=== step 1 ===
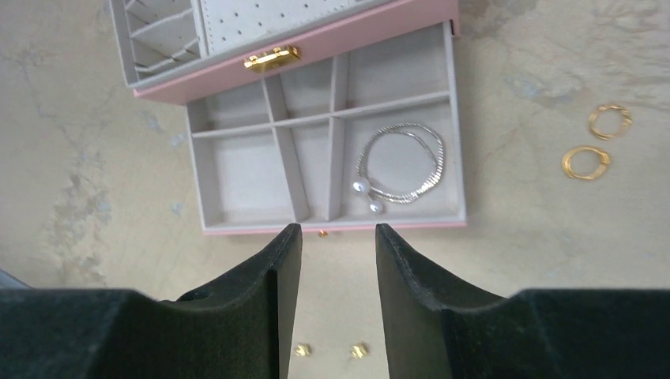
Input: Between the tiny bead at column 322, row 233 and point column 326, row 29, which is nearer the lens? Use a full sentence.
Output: Of the tiny bead at column 322, row 233 and point column 326, row 29, the one nearer the lens is point column 326, row 29.
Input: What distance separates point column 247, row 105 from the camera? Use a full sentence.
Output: The camera sees point column 247, row 105 at a depth of 0.296 m.
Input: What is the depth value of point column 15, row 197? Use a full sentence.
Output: The camera sees point column 15, row 197 at a depth of 0.444 m.
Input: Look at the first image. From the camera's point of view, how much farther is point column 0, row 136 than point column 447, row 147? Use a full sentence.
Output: Behind point column 447, row 147, at a greater camera distance, sits point column 0, row 136, by 0.198 m.
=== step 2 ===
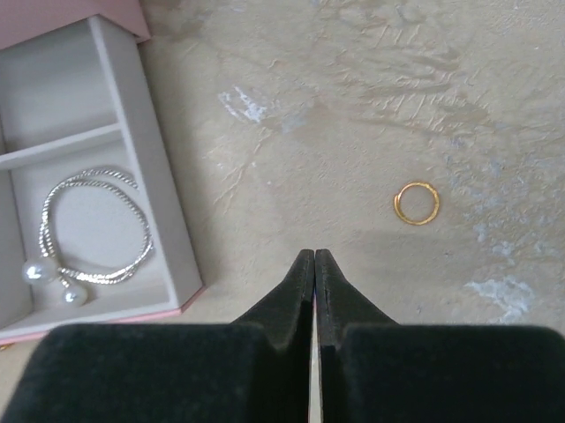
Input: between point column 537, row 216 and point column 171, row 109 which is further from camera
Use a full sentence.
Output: Seen from the camera, of point column 537, row 216 and point column 171, row 109 the further one is point column 171, row 109.
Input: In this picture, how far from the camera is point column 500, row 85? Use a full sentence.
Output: In camera coordinates, point column 500, row 85 has a depth of 0.168 m.
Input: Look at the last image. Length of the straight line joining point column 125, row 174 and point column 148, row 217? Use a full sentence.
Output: Measured in 3D, the distance from point column 125, row 174 to point column 148, row 217 is 0.038 m.
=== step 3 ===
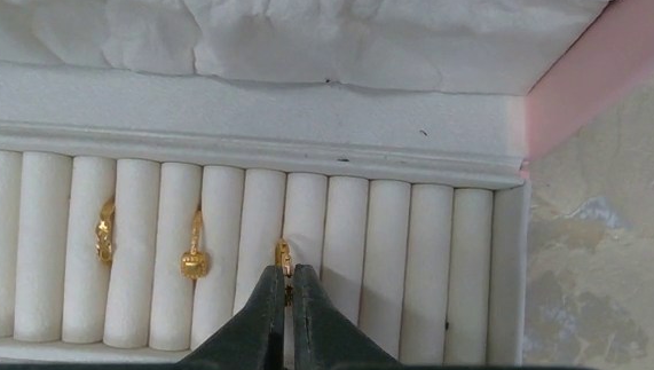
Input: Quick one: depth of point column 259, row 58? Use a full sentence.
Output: The z-distance from the camera to point column 259, row 58 is 0.129 m.
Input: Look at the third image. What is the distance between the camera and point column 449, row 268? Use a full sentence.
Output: The distance from the camera to point column 449, row 268 comes out to 0.155 m.
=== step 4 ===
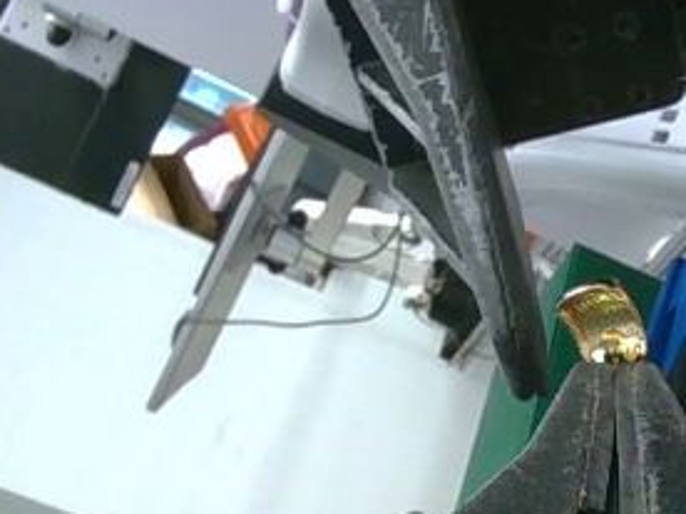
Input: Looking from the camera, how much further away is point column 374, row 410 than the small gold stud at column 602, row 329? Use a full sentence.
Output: The range offset of point column 374, row 410 beyond the small gold stud at column 602, row 329 is 2.943 m.
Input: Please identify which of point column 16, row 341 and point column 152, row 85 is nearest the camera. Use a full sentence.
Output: Point column 16, row 341 and point column 152, row 85 differ in depth, and the closer of them is point column 152, row 85.
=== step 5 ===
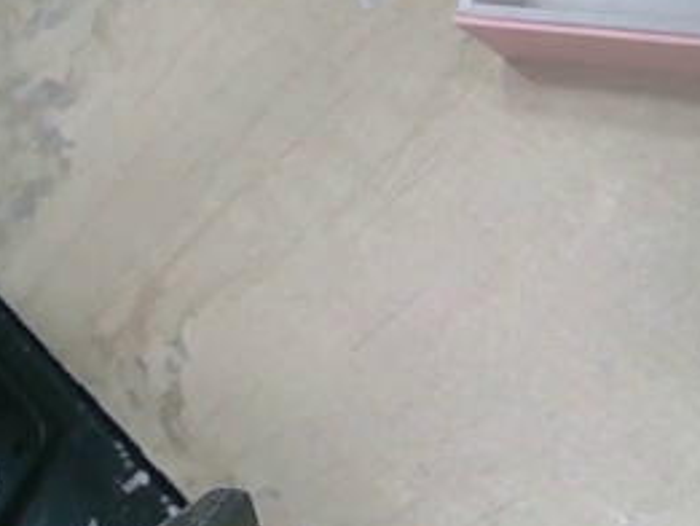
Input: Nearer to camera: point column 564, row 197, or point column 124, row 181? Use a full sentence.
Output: Of point column 564, row 197 and point column 124, row 181, the shallower in depth is point column 564, row 197.
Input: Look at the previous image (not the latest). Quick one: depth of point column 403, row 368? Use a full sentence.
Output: From the look of it, point column 403, row 368 is 3.167 m from the camera.
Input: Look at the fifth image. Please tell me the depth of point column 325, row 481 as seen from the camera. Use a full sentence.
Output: Seen from the camera, point column 325, row 481 lies at a depth of 0.370 m.
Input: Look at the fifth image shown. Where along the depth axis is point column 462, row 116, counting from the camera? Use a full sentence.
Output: Point column 462, row 116 has a depth from the camera of 0.371 m.
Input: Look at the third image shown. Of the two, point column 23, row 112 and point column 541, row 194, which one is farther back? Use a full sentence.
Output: In terms of distance to the camera, between point column 23, row 112 and point column 541, row 194 the larger belongs to point column 541, row 194.
